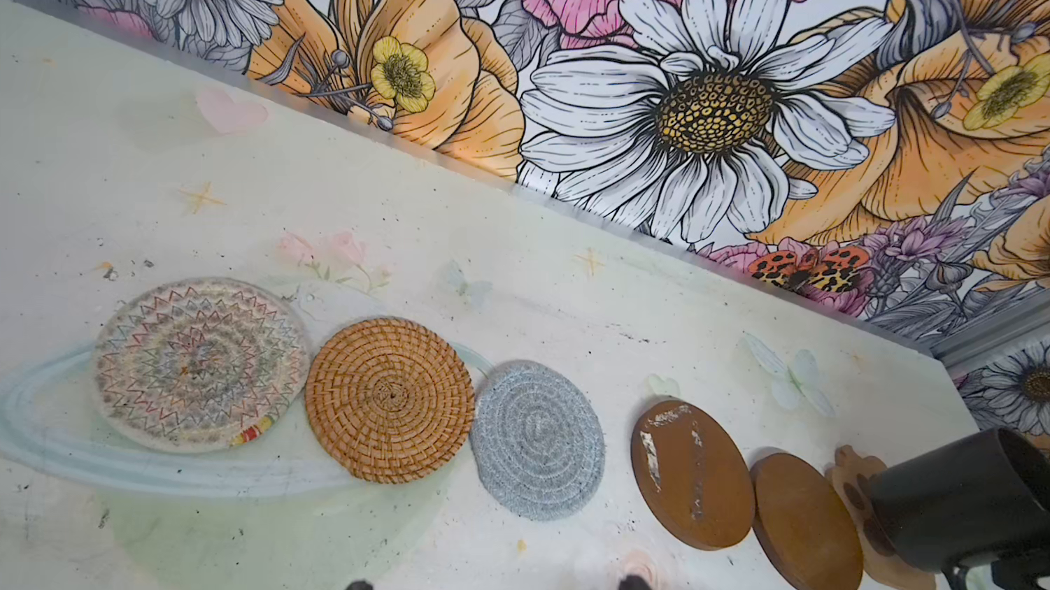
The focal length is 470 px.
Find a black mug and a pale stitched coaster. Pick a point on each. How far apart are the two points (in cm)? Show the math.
Black mug: at (965, 496), depth ≈ 36.3 cm
Pale stitched coaster: at (199, 363), depth ≈ 26.7 cm
Difference across the image ≈ 53.8 cm
Depth difference = 36.3 − 26.7 = 9.6 cm
Distance = √(difference across the image² + depth difference²) = √(53.8² + 9.6²) = 54.6 cm
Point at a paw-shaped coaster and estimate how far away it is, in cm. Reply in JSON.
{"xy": [849, 465], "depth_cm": 45.9}
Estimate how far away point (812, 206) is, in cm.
52.4
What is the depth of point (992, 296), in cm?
63.1
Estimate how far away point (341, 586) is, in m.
0.25
